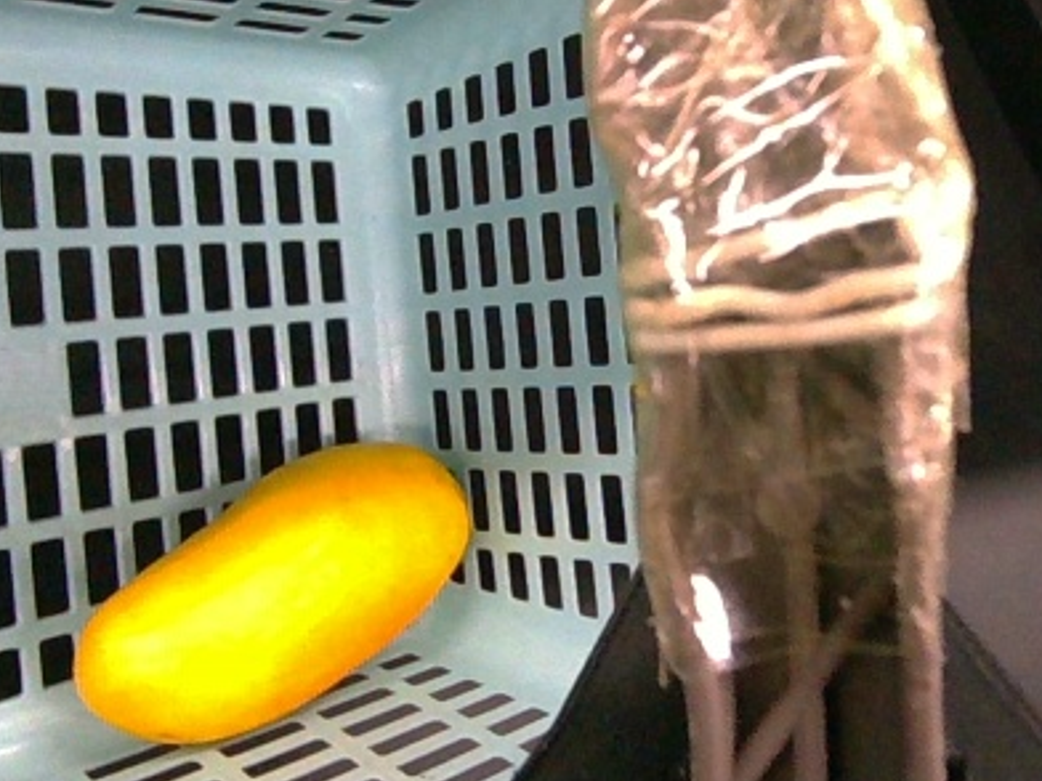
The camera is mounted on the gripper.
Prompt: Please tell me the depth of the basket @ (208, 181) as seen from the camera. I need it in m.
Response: 0.319

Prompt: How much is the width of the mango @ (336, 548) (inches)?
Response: 2.2

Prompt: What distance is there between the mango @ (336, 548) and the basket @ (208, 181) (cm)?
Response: 11.8

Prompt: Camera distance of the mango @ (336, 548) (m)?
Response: 0.286

